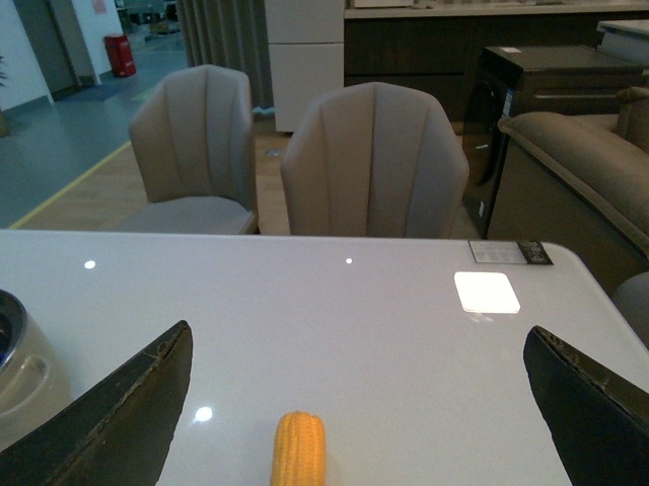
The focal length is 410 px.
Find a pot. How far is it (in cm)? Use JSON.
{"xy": [23, 383], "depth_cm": 37.5}
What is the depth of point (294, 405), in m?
0.483
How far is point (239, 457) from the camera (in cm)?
42.8
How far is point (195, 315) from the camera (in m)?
0.629
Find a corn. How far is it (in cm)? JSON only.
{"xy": [299, 452], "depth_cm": 35.2}
